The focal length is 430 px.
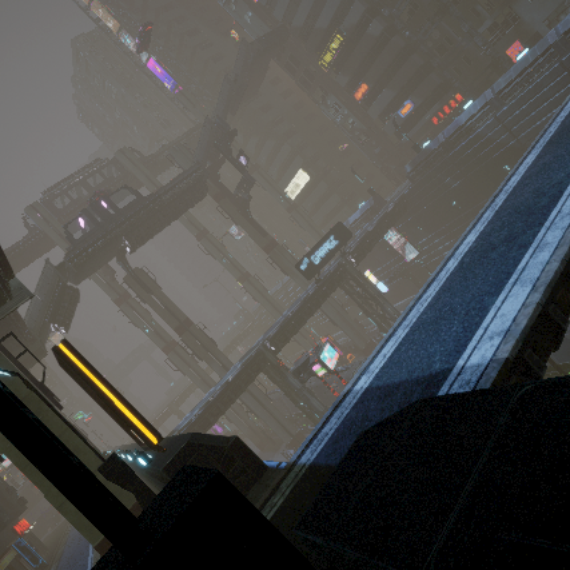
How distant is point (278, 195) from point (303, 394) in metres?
40.8

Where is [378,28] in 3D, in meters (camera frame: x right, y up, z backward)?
(10.55, 29.44, -52.64)

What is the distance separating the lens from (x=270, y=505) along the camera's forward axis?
8.68 metres

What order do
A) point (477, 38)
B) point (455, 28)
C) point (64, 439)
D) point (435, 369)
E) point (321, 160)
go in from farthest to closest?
point (321, 160)
point (455, 28)
point (477, 38)
point (64, 439)
point (435, 369)

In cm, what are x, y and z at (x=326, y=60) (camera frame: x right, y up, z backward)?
(516, 2914, -5868)

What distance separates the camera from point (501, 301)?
336 inches

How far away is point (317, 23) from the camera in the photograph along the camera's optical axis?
56.6m

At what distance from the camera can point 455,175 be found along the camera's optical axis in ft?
155

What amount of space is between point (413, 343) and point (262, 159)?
247ft

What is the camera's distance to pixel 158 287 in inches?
1859

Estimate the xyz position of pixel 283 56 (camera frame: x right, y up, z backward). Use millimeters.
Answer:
(-454, 32766, -64272)

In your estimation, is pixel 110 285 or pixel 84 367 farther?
pixel 110 285

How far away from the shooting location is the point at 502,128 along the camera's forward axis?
41.7 m

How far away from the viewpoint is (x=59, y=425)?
561 inches

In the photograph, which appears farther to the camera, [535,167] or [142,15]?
[142,15]

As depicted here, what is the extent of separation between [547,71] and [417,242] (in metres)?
22.5

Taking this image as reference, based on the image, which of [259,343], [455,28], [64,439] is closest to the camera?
[64,439]

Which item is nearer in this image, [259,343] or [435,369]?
[435,369]

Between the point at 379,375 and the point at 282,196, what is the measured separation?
63.8 m

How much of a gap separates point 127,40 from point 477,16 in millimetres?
60611

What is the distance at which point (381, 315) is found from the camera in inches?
1850

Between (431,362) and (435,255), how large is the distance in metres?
49.5

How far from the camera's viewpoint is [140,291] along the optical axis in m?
46.2
